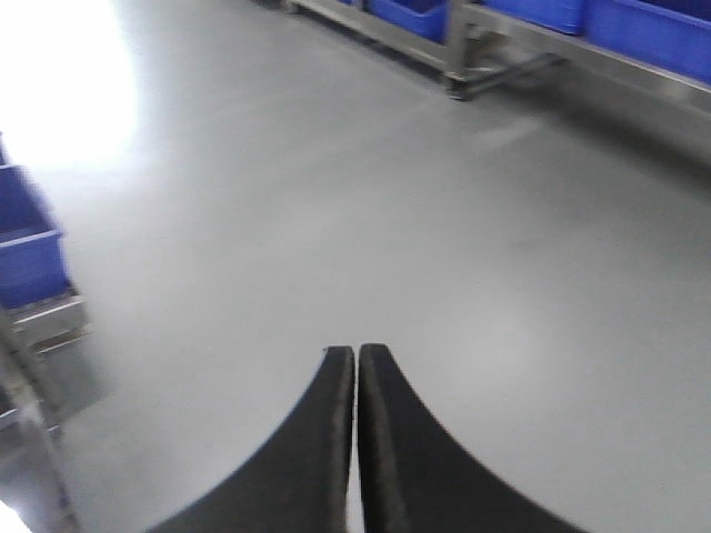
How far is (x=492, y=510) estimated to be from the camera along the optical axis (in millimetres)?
62

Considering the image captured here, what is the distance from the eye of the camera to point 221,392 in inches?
50.33

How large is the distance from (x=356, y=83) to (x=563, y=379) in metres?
1.64

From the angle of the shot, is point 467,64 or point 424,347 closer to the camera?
point 424,347

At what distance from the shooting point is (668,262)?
1.56m

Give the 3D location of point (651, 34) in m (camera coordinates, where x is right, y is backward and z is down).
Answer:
(0.886, -1.637, -0.632)

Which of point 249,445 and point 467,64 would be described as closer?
point 249,445

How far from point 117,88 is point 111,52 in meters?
0.41

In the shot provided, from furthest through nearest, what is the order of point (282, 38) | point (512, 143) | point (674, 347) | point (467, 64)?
point (282, 38) > point (467, 64) > point (512, 143) > point (674, 347)

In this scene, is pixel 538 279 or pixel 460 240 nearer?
pixel 538 279

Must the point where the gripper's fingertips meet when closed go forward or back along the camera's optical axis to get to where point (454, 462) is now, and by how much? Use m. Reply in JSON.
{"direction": "back", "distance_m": 0.046}

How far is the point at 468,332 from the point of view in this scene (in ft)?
4.56

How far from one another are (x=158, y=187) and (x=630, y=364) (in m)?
1.54

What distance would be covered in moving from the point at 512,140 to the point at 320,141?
2.394 ft

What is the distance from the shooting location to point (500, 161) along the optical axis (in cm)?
196.9

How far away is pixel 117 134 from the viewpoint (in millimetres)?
2171

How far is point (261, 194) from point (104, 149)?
0.69 m

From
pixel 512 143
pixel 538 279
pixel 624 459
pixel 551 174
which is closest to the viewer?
pixel 624 459

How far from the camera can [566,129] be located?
2129mm

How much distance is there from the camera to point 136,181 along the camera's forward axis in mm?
1930

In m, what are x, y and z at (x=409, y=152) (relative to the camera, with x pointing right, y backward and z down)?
(0.207, -2.025, -0.352)

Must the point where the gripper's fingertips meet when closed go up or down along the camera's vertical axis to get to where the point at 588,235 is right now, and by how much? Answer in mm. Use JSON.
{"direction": "up", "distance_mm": 65}

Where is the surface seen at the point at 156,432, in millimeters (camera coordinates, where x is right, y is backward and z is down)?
(-432, -1207, 407)

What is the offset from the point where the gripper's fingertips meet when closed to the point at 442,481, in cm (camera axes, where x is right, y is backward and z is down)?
(1.1, 5.2, -0.1)

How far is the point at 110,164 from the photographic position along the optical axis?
2.01 metres

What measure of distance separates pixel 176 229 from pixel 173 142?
55.3cm

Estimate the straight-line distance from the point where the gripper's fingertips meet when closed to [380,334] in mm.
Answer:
1292
